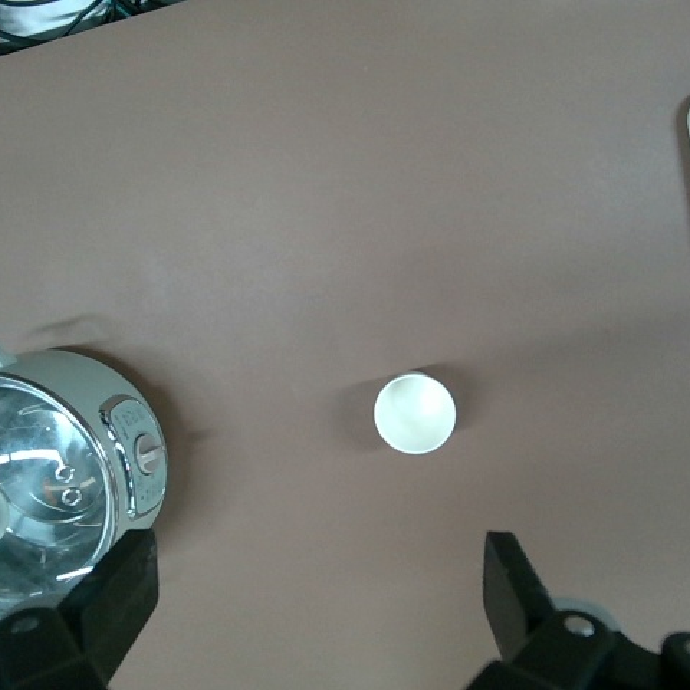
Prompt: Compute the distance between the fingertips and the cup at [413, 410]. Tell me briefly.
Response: The cup at [413, 410] is 39.0 centimeters away.

